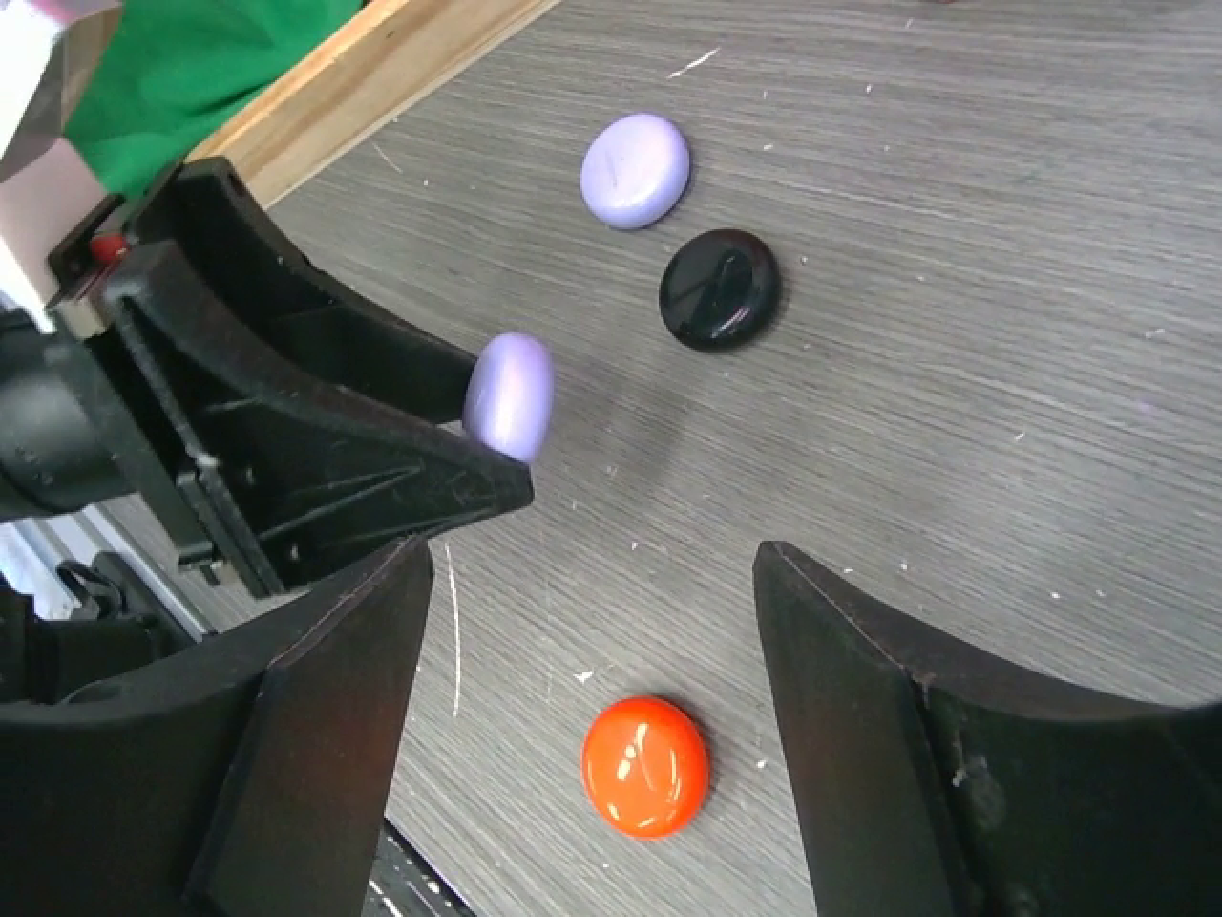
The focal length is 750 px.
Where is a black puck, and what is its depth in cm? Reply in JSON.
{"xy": [718, 297], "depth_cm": 28.3}
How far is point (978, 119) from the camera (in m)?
0.26
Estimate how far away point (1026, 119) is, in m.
0.26
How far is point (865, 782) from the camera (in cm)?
8.9
